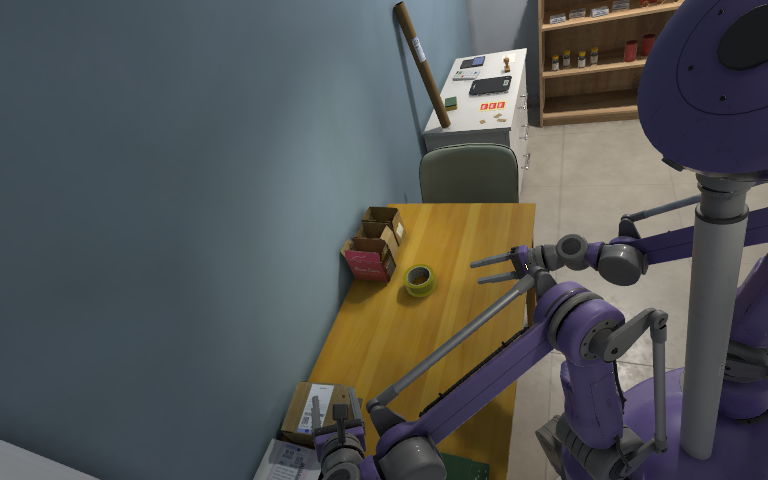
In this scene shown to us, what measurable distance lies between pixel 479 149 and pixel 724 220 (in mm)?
1222

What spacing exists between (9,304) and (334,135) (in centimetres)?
97.6

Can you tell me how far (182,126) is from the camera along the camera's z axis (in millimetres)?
828

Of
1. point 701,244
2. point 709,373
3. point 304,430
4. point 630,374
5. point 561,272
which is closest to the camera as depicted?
point 701,244

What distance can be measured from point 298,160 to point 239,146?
0.235 metres

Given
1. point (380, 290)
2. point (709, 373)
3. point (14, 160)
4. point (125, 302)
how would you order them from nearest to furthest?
point (14, 160), point (709, 373), point (125, 302), point (380, 290)

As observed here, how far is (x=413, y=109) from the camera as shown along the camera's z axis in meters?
2.044

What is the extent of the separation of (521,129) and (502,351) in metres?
2.188

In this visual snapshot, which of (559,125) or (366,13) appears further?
(559,125)

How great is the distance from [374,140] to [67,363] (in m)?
1.256

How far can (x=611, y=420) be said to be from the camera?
668 millimetres

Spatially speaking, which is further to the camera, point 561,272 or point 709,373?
point 561,272

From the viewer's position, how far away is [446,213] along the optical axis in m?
1.601

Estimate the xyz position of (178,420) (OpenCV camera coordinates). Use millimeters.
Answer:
(-428, 376, 843)

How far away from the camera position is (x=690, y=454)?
0.802 meters

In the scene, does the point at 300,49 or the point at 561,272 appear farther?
the point at 561,272

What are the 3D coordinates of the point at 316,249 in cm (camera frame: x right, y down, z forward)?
(-21.5, 3.0, 128.9)

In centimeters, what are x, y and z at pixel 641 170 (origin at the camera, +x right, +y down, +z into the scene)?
(159.6, -43.1, 250.8)

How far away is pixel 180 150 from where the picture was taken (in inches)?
32.51

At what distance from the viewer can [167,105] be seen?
79.6 centimetres

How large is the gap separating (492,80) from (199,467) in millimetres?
2243

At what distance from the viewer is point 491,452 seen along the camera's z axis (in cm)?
96.4

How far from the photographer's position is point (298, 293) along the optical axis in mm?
1209
